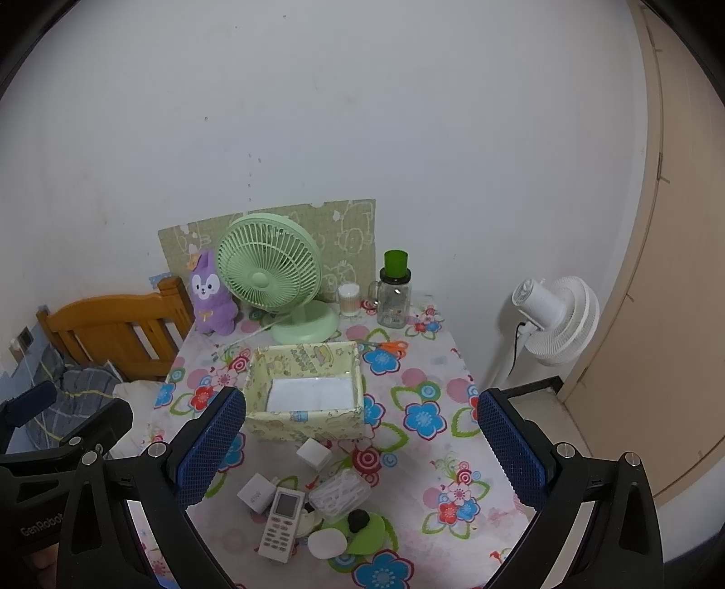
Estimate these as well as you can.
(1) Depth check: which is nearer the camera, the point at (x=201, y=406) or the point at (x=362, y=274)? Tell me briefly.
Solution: Closer: the point at (x=201, y=406)
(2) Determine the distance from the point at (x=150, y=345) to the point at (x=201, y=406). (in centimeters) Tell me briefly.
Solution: About 53.8 centimetres.
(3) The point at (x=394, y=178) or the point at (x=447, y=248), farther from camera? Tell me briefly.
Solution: The point at (x=447, y=248) is farther.
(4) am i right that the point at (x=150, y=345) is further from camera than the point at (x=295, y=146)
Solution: yes
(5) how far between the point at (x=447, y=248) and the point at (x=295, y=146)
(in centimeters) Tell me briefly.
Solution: About 48.1 centimetres apart.
